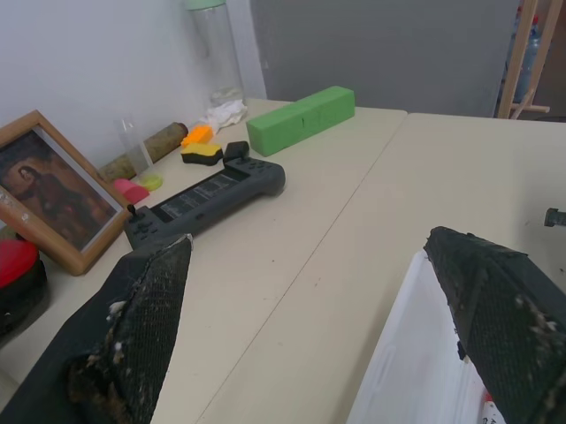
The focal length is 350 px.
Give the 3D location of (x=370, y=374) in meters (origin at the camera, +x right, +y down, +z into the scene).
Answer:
(0.043, 0.078, 0.168)

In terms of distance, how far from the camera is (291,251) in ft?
1.26

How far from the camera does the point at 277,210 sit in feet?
1.46

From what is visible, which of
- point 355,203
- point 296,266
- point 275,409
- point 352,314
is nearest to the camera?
point 275,409

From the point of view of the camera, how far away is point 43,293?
371 mm

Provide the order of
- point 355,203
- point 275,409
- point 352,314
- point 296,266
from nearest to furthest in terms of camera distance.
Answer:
point 275,409
point 352,314
point 296,266
point 355,203

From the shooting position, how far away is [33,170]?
40.8 cm

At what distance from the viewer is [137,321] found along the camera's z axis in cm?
6.5

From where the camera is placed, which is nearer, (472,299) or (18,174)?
(472,299)

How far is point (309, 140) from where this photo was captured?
0.59 metres

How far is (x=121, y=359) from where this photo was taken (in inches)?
2.34

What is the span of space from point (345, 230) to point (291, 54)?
63.3 cm

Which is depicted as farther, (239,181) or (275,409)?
(239,181)

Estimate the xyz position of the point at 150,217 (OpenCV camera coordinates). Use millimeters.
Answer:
(-158, 5, 419)

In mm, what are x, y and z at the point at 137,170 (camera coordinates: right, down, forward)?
(-222, -67, 535)

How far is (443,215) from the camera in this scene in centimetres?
38.8

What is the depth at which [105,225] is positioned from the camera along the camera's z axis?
17.83 inches

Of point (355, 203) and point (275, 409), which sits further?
point (355, 203)

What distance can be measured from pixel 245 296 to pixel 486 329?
287 mm

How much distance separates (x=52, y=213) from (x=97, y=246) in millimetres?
63

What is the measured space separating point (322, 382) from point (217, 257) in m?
0.18

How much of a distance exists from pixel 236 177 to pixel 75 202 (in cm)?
20.3

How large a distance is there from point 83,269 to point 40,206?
88 millimetres
